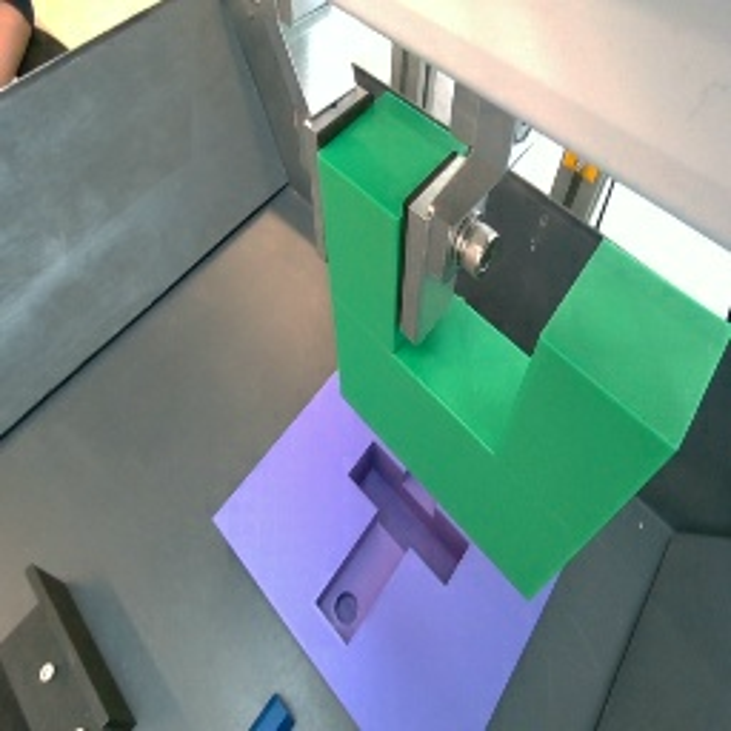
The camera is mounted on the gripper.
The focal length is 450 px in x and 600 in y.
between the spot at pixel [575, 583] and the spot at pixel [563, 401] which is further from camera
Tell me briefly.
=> The spot at pixel [575, 583] is farther.
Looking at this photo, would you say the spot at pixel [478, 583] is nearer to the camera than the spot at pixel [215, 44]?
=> Yep.
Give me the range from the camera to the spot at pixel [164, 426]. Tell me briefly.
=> Roughly 46.1cm.
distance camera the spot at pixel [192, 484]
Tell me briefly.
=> The depth is 43.5cm.
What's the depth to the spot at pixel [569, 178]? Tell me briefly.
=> Estimated at 38.4cm.
